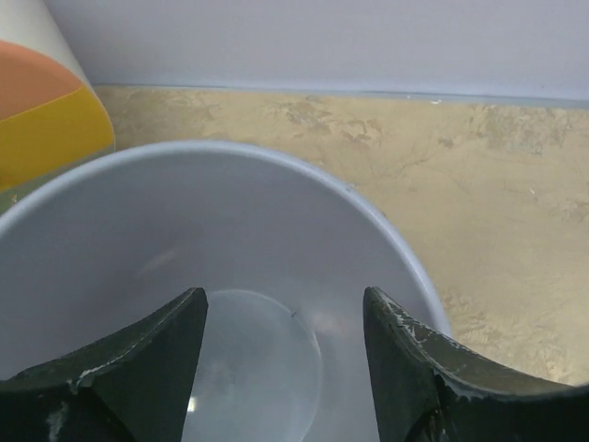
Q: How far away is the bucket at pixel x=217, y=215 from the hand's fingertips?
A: Roughly 0.139 meters.
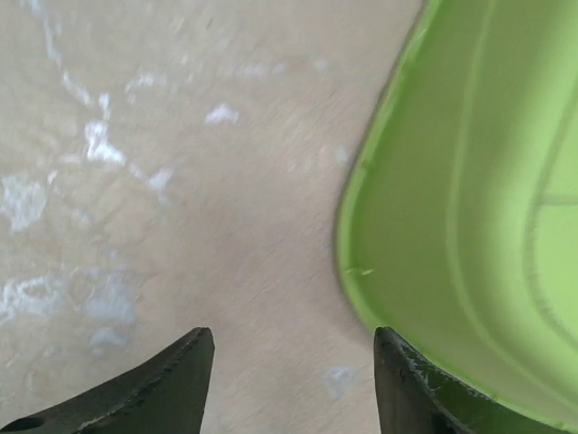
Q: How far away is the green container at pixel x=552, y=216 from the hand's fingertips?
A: Roughly 0.098 meters.
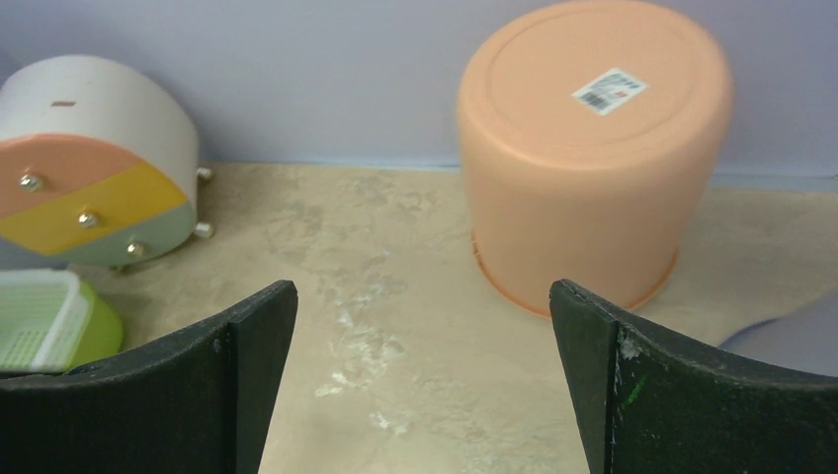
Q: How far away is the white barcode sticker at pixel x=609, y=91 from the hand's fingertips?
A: Roughly 0.240 meters.
